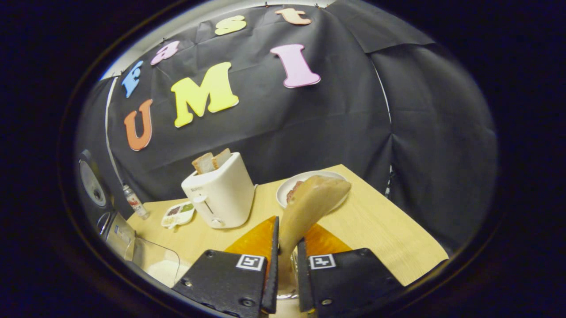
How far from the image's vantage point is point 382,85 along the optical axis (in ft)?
1.72

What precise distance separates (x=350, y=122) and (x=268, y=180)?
49.3cm

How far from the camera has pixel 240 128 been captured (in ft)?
1.86

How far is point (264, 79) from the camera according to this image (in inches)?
20.25

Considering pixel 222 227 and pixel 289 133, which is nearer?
pixel 222 227

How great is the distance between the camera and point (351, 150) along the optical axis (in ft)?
2.07

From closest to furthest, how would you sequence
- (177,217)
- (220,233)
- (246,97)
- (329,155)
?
(220,233) → (177,217) → (246,97) → (329,155)

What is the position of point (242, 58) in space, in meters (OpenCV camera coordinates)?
(-0.193, -0.550, 0.476)

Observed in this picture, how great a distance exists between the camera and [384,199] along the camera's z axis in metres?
0.28

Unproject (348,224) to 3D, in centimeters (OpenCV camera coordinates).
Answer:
(13.6, 15.0, 25.2)

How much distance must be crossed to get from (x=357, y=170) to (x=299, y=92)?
0.52 metres

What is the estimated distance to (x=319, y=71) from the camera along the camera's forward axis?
0.51 metres

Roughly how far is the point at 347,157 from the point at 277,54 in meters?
0.65

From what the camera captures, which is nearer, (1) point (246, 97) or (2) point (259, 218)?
(2) point (259, 218)

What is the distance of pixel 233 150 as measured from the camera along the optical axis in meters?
0.59

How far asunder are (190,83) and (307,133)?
64.7 centimetres

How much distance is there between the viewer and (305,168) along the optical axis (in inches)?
25.20

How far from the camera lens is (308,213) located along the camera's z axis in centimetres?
8.2

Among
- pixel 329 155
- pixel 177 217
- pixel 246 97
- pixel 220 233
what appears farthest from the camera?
pixel 329 155

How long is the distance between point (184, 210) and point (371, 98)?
998 mm

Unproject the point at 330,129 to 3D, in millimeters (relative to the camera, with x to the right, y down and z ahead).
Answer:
(208, -163, 593)

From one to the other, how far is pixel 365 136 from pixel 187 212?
2.785 ft
